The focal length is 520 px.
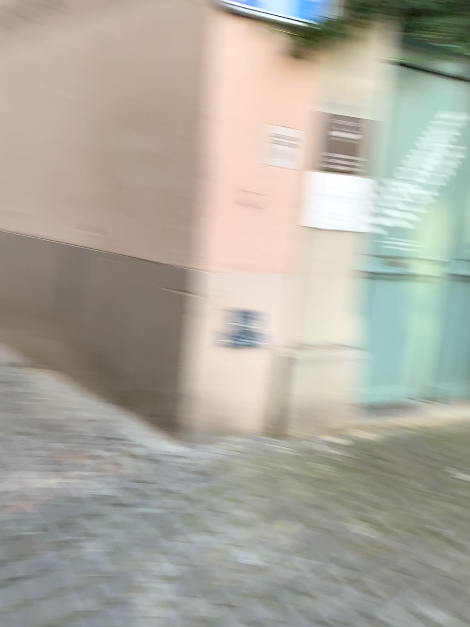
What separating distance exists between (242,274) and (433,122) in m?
1.46

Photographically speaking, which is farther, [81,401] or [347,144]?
[81,401]

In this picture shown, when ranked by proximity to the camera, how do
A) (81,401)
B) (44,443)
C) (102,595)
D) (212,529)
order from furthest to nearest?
(81,401)
(44,443)
(212,529)
(102,595)

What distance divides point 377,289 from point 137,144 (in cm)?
159

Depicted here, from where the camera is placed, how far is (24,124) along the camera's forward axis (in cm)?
302

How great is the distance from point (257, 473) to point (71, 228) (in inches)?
63.6

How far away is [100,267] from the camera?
8.89ft

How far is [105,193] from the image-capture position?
2.64m

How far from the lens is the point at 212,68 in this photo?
8.00ft

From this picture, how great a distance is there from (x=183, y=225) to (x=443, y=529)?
177 centimetres

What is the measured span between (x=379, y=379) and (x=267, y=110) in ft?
5.34

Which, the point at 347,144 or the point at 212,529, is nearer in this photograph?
the point at 212,529

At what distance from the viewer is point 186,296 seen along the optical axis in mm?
2635

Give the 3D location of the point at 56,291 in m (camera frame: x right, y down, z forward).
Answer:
(-1.00, -0.09, 2.93)

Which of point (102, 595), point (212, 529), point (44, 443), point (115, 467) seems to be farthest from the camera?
point (44, 443)

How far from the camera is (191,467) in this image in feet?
8.03

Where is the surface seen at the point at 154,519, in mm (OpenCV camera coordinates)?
(-315, 839, 2051)

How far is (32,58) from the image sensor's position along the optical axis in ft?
9.58

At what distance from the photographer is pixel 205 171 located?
8.59 feet

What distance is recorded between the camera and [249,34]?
8.02 feet

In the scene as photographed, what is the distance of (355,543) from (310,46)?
7.28 feet

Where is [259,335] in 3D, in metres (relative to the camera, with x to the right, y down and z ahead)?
(0.13, 0.15, 2.76)
